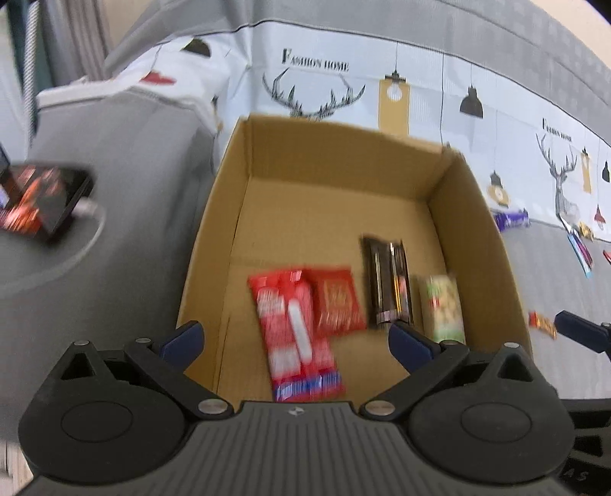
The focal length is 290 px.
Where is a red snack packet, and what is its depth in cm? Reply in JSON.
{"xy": [338, 314], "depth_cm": 27.9}
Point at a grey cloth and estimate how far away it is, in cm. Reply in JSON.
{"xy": [147, 148], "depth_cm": 24.5}
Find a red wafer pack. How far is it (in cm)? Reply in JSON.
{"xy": [304, 372], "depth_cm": 24.5}
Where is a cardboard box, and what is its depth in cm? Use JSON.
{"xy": [298, 190], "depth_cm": 37.7}
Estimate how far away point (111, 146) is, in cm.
22.3
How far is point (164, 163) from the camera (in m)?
0.255
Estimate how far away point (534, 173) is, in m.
0.454
